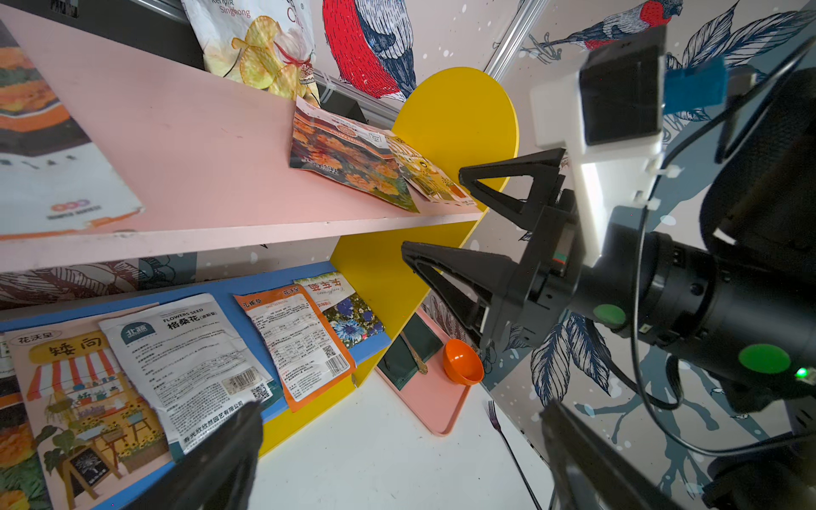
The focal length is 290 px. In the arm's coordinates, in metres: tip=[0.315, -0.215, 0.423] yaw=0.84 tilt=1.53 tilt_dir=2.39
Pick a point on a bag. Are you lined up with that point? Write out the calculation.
Bag: at (256, 39)
Spot straight below the gripper: (391, 426)
Gap right in the image ≈ -0.196 m
Gap up in the image ≈ 0.308 m
Image right, in the arm's axes = (cos(yaw), sin(yaw)) = (cos(0.84), sin(0.84)) = (0.667, 0.745)
Image up, in the arm's axes = (-sin(yaw), cos(yaw)) = (-0.745, 0.667)
Move = gap right × image right + gap up × image up = -0.196 × (0.667, 0.745) + 0.308 × (-0.745, 0.667) = (-0.360, 0.059) m
Target = tip + move = (0.315, -0.215) + (-0.360, 0.059) = (-0.045, -0.156) m
Length of the move = √((-0.360)² + 0.059²) = 0.365 m
Lined up (within 0.02 m)? 0.365 ≥ 0.02, so no
